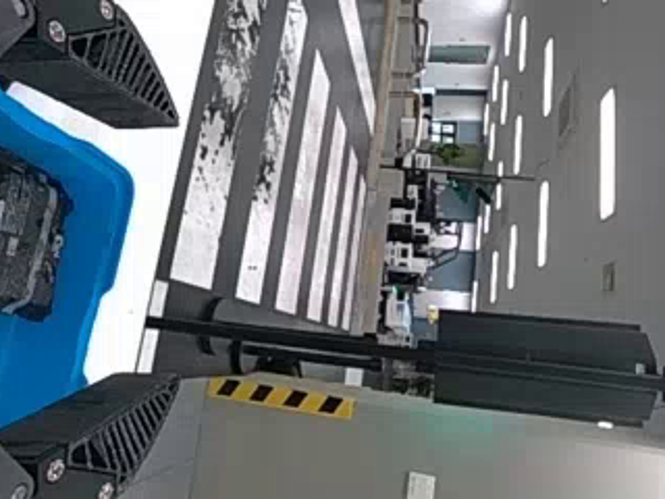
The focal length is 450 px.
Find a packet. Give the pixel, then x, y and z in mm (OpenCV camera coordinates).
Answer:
[17,233], at (-266, -13, 384)

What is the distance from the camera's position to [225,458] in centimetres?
234.6

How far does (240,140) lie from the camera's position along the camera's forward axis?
2.574 metres

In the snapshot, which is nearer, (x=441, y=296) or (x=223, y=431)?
(x=223, y=431)

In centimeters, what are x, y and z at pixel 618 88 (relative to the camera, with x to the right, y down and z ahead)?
(276.5, -156.1, 426.9)

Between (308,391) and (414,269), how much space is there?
320.46 inches

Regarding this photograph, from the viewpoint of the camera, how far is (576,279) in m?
4.877

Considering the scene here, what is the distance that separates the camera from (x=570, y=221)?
530.9cm

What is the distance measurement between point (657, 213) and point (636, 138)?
83.8 cm

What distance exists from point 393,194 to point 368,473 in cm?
555.2

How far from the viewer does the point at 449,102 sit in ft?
36.907

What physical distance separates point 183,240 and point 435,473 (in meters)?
1.622

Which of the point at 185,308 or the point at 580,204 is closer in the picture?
the point at 185,308

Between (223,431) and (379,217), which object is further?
(379,217)

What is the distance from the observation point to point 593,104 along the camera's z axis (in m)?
4.892

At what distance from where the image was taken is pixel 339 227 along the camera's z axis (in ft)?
17.617

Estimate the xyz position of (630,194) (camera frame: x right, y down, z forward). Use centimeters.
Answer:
(253.4, -46.8, 375.3)

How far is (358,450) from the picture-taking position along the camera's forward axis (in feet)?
7.329
